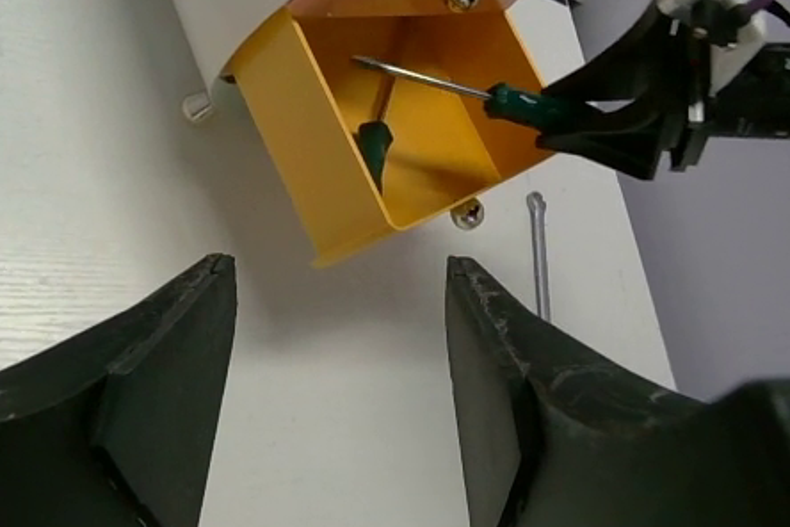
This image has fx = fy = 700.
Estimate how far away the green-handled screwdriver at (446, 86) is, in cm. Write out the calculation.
Actual span ≈ 15.5 cm
Edge pixels: (359, 63), (572, 120)
Apparent span = √((572 - 359)² + (120 - 63)²) = 220 px
Distance = focal length · actual span / apparent span = 700 · 15.5 / 220 = 49.3 cm
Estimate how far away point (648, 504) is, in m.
0.048
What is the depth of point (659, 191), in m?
0.905
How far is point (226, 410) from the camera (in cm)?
46.5
